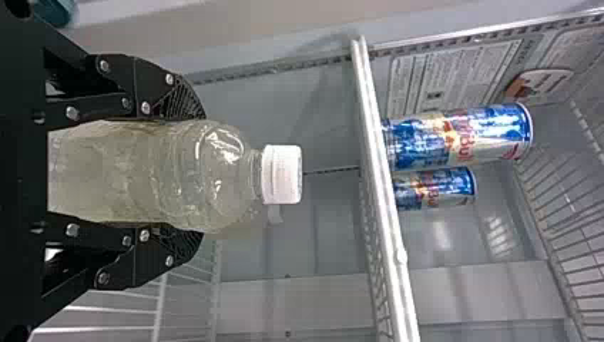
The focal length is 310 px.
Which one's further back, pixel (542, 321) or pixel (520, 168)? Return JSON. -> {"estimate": "pixel (520, 168)"}
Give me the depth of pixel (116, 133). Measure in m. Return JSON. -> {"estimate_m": 0.144}
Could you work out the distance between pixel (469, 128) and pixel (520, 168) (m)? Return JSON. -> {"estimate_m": 0.365}
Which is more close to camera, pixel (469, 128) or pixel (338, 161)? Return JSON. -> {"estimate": "pixel (469, 128)"}
